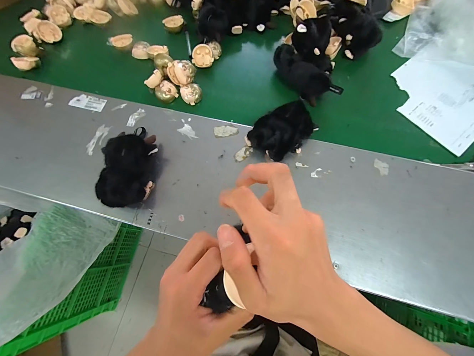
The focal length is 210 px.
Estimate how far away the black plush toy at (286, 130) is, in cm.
37.8
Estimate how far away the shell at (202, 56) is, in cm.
48.1
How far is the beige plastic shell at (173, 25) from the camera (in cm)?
53.2
